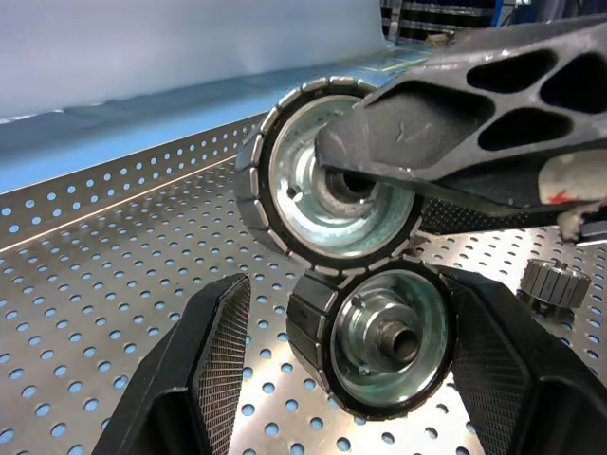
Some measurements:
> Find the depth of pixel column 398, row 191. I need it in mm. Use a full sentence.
In camera coordinates, pixel column 398, row 191 has a depth of 79 millimeters.
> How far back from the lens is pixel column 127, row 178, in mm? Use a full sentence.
In camera coordinates, pixel column 127, row 178 has a depth of 331 millimeters.
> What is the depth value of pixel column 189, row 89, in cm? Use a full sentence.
In this image, the depth of pixel column 189, row 89 is roughly 64.2 centimeters.
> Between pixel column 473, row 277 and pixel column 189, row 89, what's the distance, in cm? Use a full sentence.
Taking depth into account, pixel column 473, row 277 and pixel column 189, row 89 are 65.2 centimeters apart.
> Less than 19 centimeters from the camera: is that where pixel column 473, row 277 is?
yes
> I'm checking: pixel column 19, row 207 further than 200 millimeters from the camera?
yes
